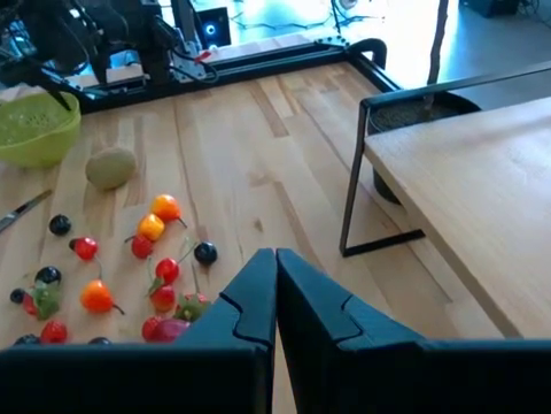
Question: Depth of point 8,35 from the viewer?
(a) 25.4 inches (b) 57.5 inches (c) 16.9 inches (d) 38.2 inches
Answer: (c) 16.9 inches

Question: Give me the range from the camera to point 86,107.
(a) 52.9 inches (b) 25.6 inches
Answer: (b) 25.6 inches

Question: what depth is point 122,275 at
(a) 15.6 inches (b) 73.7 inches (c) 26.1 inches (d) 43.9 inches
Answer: (a) 15.6 inches

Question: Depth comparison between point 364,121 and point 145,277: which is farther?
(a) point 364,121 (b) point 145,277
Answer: (b) point 145,277

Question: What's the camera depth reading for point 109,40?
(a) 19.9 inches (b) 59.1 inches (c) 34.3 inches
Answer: (a) 19.9 inches

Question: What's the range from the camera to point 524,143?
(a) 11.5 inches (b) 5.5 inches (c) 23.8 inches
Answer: (a) 11.5 inches

